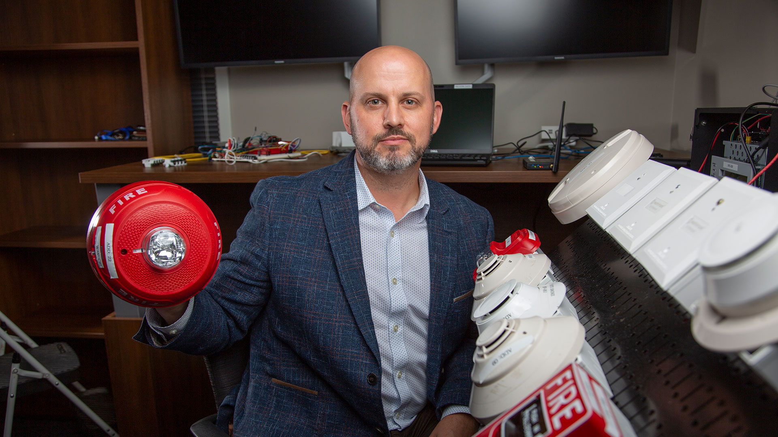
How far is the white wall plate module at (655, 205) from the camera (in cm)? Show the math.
Edges: (618, 242), (700, 173)
True size ≈ 13.9 cm
Size in pixels = √((700 - 618)² + (242 - 173)²) = 107 px
Focal length ≈ 480 px
Distance = focal length · true size / size in pixels = 480 · 13.9 / 107 = 62.4 cm
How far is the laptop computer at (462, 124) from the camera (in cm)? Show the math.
Edges: (457, 83), (457, 165)
True size ≈ 32.3 cm
Size in pixels = 165 - 83 = 82 px
Distance = focal length · true size / size in pixels = 480 · 32.3 / 82 = 189.1 cm
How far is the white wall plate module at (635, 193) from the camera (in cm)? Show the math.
Edges: (594, 220), (664, 164)
True size ≈ 13.8 cm
Size in pixels = √((664 - 594)² + (220 - 164)²) = 90 px
Distance = focal length · true size / size in pixels = 480 · 13.8 / 90 = 73.6 cm
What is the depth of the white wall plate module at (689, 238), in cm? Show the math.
Edges: (650, 275), (753, 186)
True size ≈ 14.8 cm
Size in pixels = √((753 - 650)² + (275 - 186)²) = 136 px
Distance = focal length · true size / size in pixels = 480 · 14.8 / 136 = 52.2 cm
